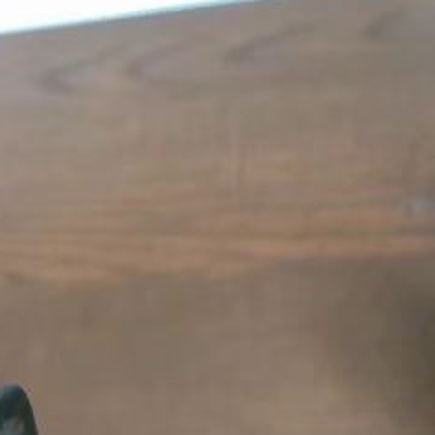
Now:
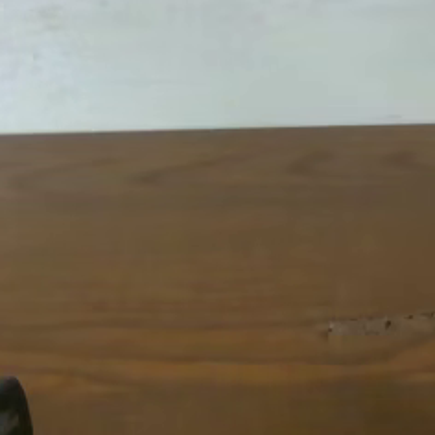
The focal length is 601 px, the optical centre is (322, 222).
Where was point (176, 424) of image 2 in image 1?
[302, 290]
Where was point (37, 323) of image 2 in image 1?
[181, 209]
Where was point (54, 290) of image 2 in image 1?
[186, 178]
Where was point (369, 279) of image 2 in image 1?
out of view
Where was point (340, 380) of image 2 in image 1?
[423, 249]
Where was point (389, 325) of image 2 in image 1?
out of view
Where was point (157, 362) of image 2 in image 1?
[279, 239]
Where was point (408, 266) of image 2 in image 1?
out of view
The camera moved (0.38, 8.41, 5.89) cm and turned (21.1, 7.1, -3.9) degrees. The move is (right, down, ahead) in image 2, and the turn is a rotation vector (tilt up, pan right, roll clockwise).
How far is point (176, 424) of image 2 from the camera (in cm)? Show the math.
Same point in image 1: (302, 290)
Lens distortion: small
Corrected for the turn = (302, 290) rotated by (-21.1, -7.1, 3.9) degrees = (205, 534)
Parallax in y = 534 - 424 = 110 px
Pixels from centre = 534 - 222 = 312 px
Depth = (focal length · move down - pixels from centre · move ahead) / parallax = (601 · 8.41 - 312 · 5.89) / 110 = (5054.41 - 1837.68) / 110 = 3216.73 / 110 = 29.2 cm
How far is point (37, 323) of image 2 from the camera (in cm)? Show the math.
Same point in image 1: (181, 209)
Lens distortion: small
Corrected for the turn = (181, 209) rotated by (-21.1, -7.1, 3.9) degrees = (81, 430)
Parallax in y = 430 - 323 = 107 px
Pixels from centre = 430 - 222 = 208 px
Depth = (focal length · move down - pixels from centre · move ahead) / parallax = (601 · 8.41 - 208 · 5.89) / 107 = (5054.41 - 1225.12) / 107 = 3829.29 / 107 = 35.8 cm
